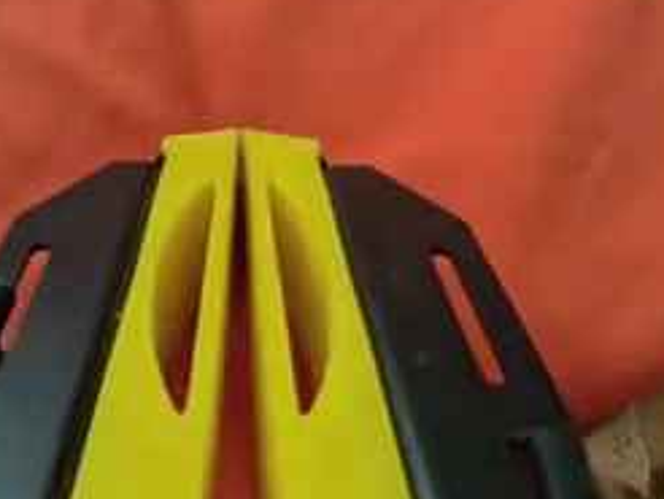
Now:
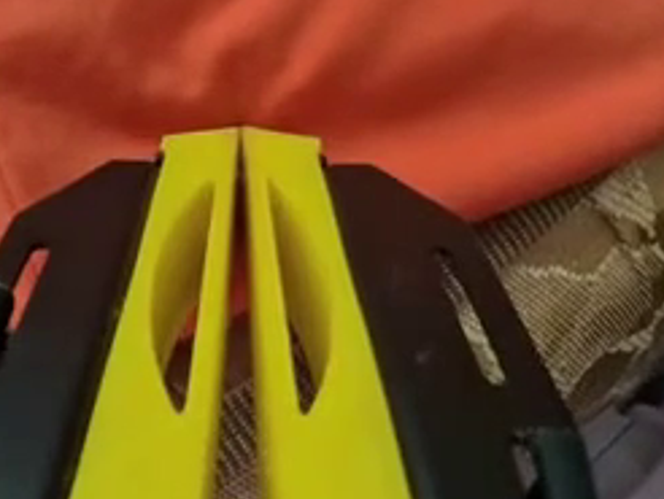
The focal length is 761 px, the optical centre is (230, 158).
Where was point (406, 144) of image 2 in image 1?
hidden
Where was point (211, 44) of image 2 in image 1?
hidden
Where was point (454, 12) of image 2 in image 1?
hidden
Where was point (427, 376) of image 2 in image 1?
on the gripper
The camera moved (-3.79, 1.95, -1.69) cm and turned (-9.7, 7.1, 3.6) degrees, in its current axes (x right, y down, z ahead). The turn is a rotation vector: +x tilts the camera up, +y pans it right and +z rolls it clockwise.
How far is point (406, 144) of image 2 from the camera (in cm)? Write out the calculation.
Same point in image 1: hidden, so can't triangulate
Depth by eye ~ 18.0 cm
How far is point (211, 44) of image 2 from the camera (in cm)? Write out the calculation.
Same point in image 1: hidden, so can't triangulate
Depth by eye ~ 18.0 cm
